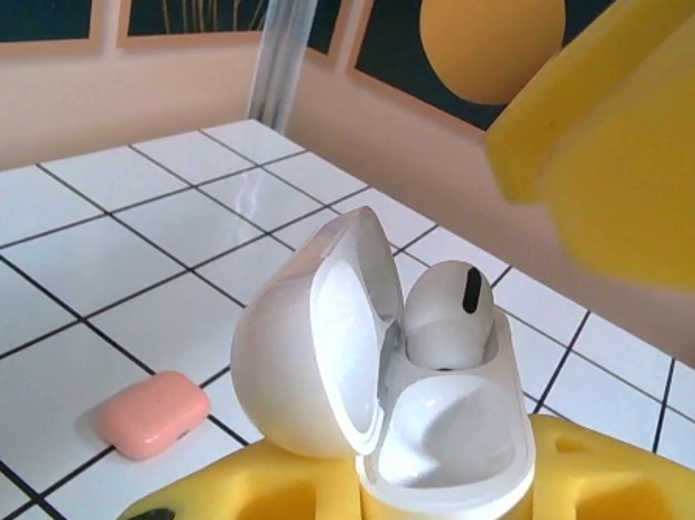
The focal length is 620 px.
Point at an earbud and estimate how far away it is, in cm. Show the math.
Position in the image: (451, 302)
Edge pixels: (404, 315), (493, 315)
Apparent size = 493 − 404 = 89 px
Real size ≈ 1.5 cm
Depth = focal length × real size / apparent size = 620 × 1.5 / 89 = 10.4 cm
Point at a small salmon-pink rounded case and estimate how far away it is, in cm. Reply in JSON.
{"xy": [156, 411], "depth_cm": 36.7}
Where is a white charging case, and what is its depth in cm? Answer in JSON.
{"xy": [329, 385], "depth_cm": 6.6}
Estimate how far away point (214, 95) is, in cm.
77.1
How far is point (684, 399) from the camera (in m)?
0.598
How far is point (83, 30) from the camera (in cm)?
56.8
